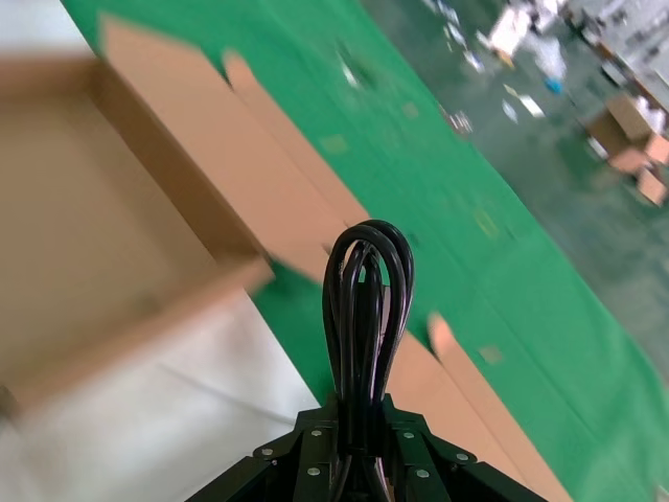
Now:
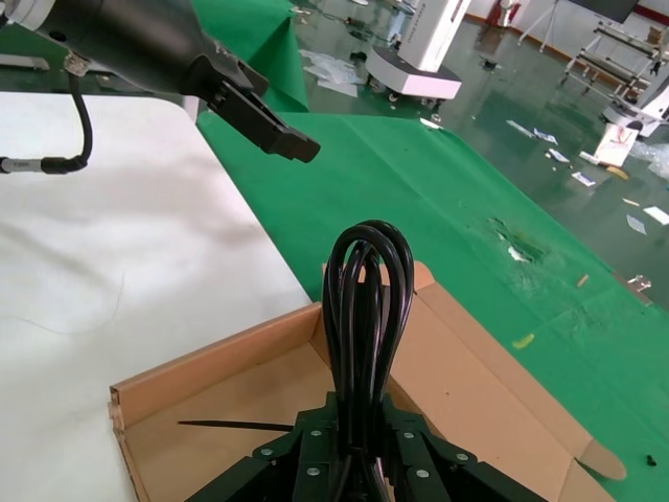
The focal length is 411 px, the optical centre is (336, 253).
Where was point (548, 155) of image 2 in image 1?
[446, 31]
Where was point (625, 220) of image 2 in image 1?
[500, 104]
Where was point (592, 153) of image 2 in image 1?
[486, 34]
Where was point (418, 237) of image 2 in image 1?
[245, 37]
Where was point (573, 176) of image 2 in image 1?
[466, 58]
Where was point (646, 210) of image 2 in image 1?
[522, 100]
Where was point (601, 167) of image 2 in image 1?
[494, 55]
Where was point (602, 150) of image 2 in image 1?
[496, 32]
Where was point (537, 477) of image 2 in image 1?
[300, 227]
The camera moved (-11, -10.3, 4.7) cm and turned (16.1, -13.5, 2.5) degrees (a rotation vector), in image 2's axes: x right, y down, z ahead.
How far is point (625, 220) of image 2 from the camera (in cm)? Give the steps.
Same point in image 1: (500, 104)
Lens distortion: small
With the camera's turn undone = (500, 104) rotated by (-16.1, 13.5, -2.5) degrees = (606, 206)
Shift in x = 606 − 625 = -19 px
Pixels from centre = 606 − 336 = 270 px
Depth = (focal length × move right − pixels from centre × move ahead) / shift = (411 × (-11) − 270 × 4.7) / (-19) = (-4521 − 1269) / (-19) = -5790 / (-19) = 304.7 cm
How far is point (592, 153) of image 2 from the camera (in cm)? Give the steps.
Same point in image 1: (486, 34)
Lens distortion: small
With the camera's turn undone = (486, 34) rotated by (-16.1, 13.5, -2.5) degrees = (577, 142)
Shift in x = 577 − 592 = -15 px
Pixels from centre = 577 − 336 = 241 px
Depth = (focal length × move right − pixels from centre × move ahead) / shift = (411 × (-11) − 241 × 4.7) / (-15) = (-4521 − 1132.7) / (-15) = -5653.7 / (-15) = 376.9 cm
